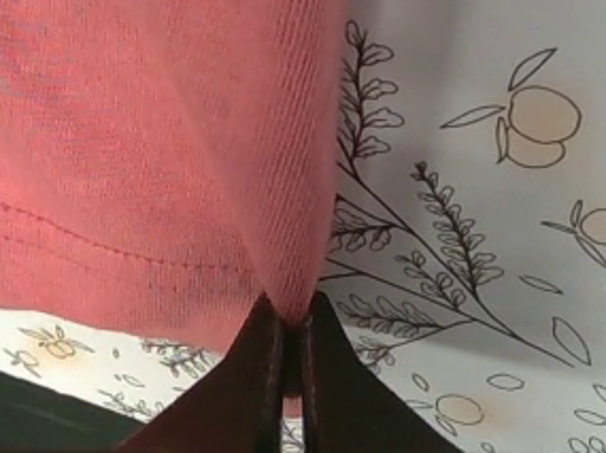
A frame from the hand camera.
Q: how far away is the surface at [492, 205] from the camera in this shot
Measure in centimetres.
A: 12.3 cm
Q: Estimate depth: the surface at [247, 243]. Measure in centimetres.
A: 13.3 cm
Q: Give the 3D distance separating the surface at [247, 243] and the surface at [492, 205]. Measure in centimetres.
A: 3.8 cm
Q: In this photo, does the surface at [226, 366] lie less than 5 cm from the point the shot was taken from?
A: no
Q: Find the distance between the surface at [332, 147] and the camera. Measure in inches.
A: 4.7 in
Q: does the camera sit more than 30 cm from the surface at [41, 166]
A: no
